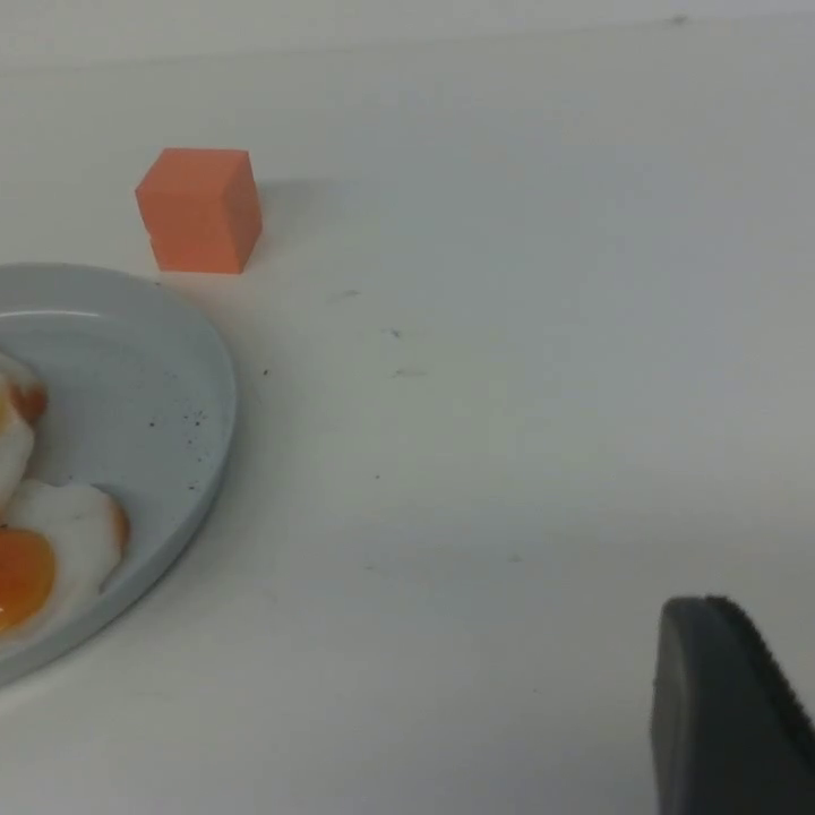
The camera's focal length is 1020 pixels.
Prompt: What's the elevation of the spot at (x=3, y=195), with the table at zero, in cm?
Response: around 0.0 cm

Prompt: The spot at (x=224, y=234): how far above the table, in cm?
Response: around 1.8 cm

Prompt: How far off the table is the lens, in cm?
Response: around 23.4 cm

